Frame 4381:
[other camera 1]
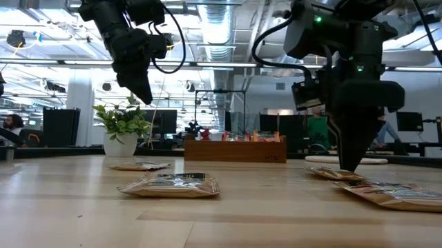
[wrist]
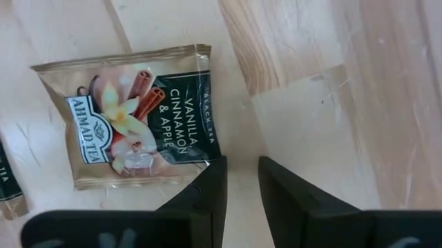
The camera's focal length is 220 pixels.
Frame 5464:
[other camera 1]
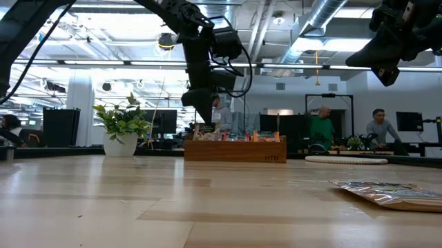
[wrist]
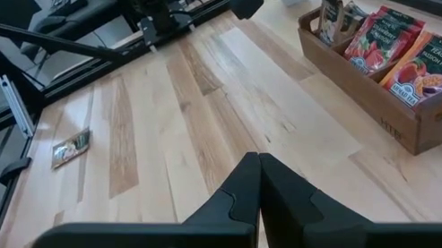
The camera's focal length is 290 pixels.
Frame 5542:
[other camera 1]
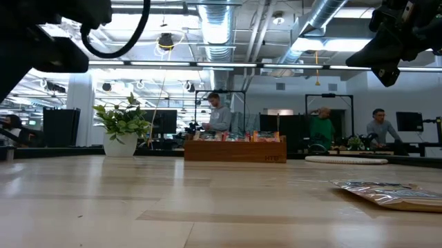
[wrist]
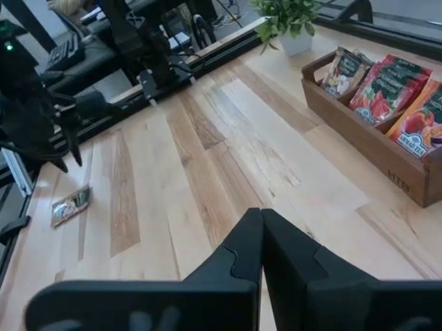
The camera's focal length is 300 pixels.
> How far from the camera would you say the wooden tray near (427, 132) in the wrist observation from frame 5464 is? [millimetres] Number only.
261
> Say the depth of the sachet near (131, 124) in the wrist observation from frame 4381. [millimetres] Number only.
103
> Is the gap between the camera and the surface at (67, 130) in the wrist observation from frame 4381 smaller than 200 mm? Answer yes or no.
yes
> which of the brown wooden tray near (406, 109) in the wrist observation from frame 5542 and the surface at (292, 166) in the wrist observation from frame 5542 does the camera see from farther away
surface at (292, 166) in the wrist observation from frame 5542
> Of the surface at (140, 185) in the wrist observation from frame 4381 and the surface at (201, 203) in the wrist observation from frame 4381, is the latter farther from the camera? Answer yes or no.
no
